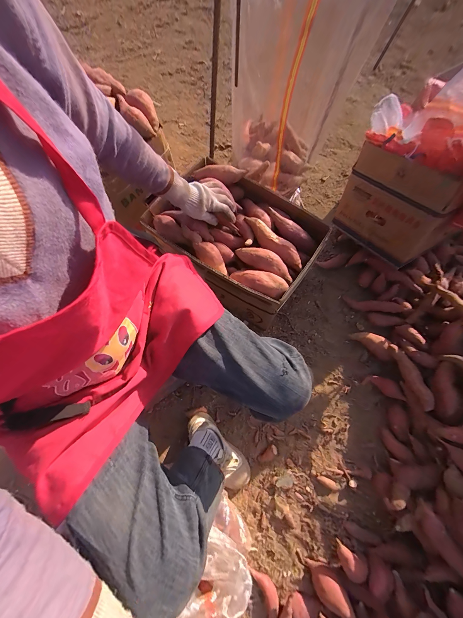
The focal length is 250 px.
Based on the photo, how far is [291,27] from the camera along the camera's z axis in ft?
1.791

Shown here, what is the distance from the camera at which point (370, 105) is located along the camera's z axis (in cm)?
115.4

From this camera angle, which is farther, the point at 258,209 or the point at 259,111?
the point at 259,111

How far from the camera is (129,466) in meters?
0.358

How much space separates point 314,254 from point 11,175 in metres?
0.571

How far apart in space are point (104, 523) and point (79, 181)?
0.392 metres

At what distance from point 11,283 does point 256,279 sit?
46.4cm

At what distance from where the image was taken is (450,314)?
0.722 meters

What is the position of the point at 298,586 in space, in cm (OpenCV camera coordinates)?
(17.0, 71.0, 62.8)

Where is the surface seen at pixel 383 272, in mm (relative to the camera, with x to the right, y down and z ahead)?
(509, -124, 825)

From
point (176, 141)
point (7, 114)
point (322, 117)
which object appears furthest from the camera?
point (176, 141)

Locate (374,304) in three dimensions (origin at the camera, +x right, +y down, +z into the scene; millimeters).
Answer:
(489, -17, 841)

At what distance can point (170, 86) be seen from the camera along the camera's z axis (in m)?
1.139

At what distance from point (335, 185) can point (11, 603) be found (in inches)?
50.67

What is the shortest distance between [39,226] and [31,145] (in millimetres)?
56

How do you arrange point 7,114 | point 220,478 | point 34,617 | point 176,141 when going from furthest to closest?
point 176,141 > point 220,478 > point 34,617 > point 7,114

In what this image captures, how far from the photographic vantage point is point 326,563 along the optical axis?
646mm

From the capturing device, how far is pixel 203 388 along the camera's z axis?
77.6 centimetres

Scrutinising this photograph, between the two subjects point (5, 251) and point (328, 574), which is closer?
point (5, 251)

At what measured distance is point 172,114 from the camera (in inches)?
43.27

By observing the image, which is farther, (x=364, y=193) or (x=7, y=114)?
(x=364, y=193)

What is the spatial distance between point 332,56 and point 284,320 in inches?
27.91

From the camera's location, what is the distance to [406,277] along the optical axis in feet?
2.571
